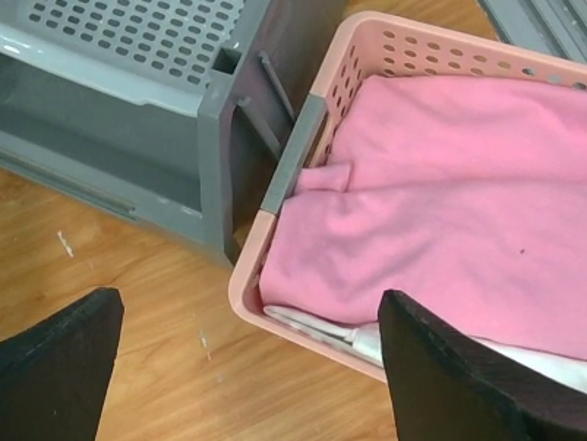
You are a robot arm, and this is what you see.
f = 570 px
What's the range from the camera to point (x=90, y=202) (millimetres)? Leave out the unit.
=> 398
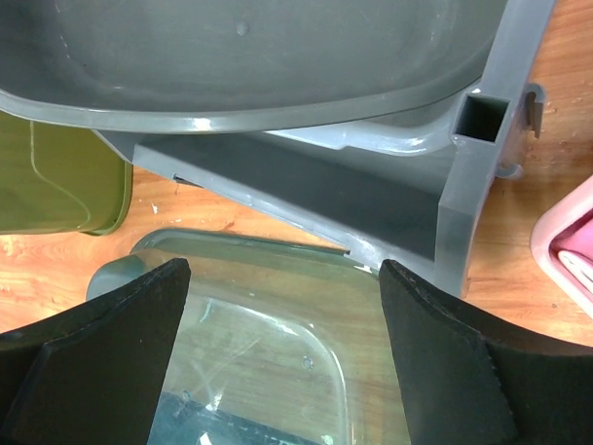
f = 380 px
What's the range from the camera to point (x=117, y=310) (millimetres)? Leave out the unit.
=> 95
